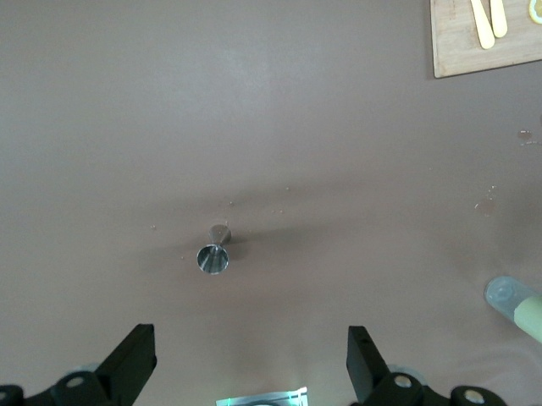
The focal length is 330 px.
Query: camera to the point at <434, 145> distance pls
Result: Approx. 58.9 centimeters.
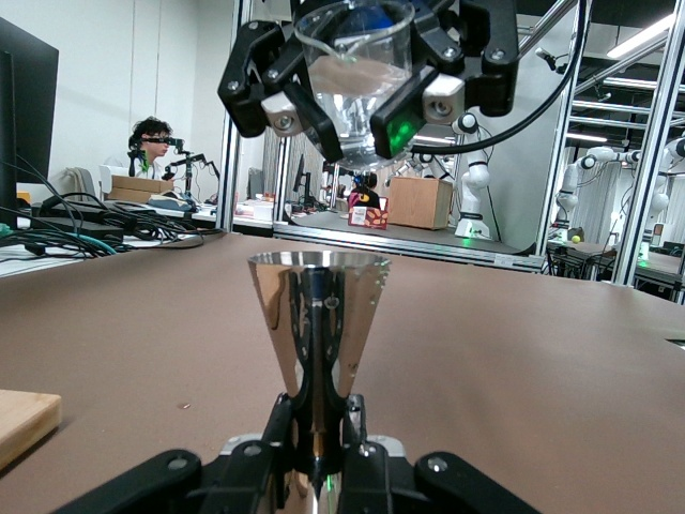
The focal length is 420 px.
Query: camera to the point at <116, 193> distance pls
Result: Approx. 223.5 centimeters.
